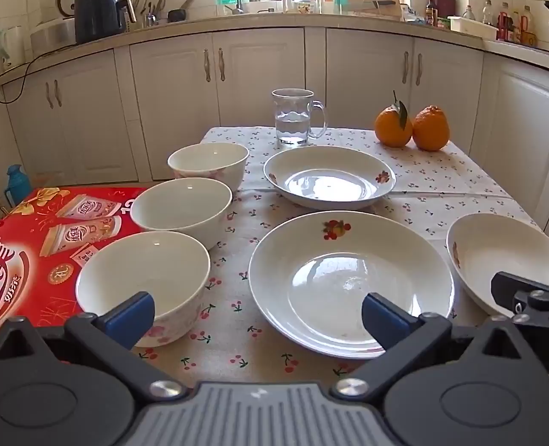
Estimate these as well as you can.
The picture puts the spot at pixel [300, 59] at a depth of 116.5 cm.
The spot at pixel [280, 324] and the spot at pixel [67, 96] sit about 157.4 cm from each other.
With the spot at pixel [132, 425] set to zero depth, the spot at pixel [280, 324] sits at 17.9 cm.
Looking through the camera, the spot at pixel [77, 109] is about 126.0 cm away.
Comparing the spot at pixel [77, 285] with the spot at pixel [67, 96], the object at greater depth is the spot at pixel [67, 96].
